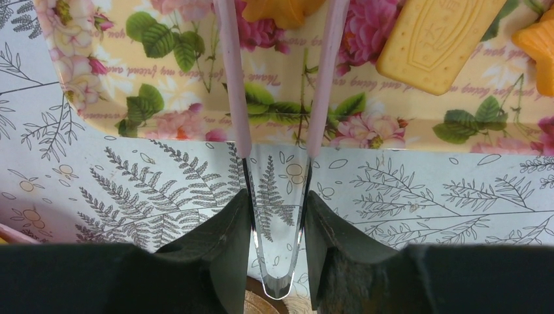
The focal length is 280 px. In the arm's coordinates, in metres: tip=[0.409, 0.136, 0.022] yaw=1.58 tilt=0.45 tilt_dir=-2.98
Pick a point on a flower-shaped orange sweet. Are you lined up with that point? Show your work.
Flower-shaped orange sweet: at (534, 38)
Where the gripper would land: (280, 180)
Gap right in the picture ≈ 0.102 m
Gap up in the picture ≈ 0.075 m
Picture right, in the arm's axes = (cos(yaw), sin(yaw)) = (cos(1.58), sin(1.58)) = (-0.009, 1.000)
Picture up, in the arm's axes = (-sin(yaw), cos(yaw)) = (-1.000, -0.009)
Move = gap right * picture right + gap up * picture up = 0.102 * (-0.009, 1.000) + 0.075 * (-1.000, -0.009) = (-0.076, 0.101) m
New position = tip + move = (0.409, 0.136) + (-0.076, 0.101) = (0.333, 0.237) m
Length of the move = sqrt((-0.076)^2 + 0.101^2) = 0.126 m
Lined up (within 0.02 m)? 0.126 >= 0.02, so no
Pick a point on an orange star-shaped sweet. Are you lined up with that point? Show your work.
Orange star-shaped sweet: at (283, 12)
Where the gripper would land: (280, 180)
Gap right in the picture ≈ 0.003 m
Gap up in the picture ≈ 0.086 m
Picture right, in the arm's axes = (cos(yaw), sin(yaw)) = (cos(1.58), sin(1.58)) = (-0.009, 1.000)
Picture up, in the arm's axes = (-sin(yaw), cos(yaw)) = (-1.000, -0.009)
Move = gap right * picture right + gap up * picture up = 0.003 * (-0.009, 1.000) + 0.086 * (-1.000, -0.009) = (-0.086, 0.002) m
New position = tip + move = (0.409, 0.136) + (-0.086, 0.002) = (0.323, 0.138) m
Length of the move = sqrt((-0.086)^2 + 0.002^2) = 0.086 m
Lined up (within 0.02 m)? 0.086 >= 0.02, so no
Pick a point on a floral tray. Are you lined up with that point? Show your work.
Floral tray: at (135, 48)
Where the gripper would land: (280, 180)
Gap right in the picture ≈ -0.068 m
Gap up in the picture ≈ 0.072 m
Picture right, in the arm's axes = (cos(yaw), sin(yaw)) = (cos(1.58), sin(1.58)) = (-0.009, 1.000)
Picture up, in the arm's axes = (-sin(yaw), cos(yaw)) = (-1.000, -0.009)
Move = gap right * picture right + gap up * picture up = -0.068 * (-0.009, 1.000) + 0.072 * (-1.000, -0.009) = (-0.071, -0.069) m
New position = tip + move = (0.409, 0.136) + (-0.071, -0.069) = (0.338, 0.067) m
Length of the move = sqrt((-0.071)^2 + (-0.069)^2) = 0.099 m
Lined up (within 0.02 m)? 0.099 >= 0.02, so no
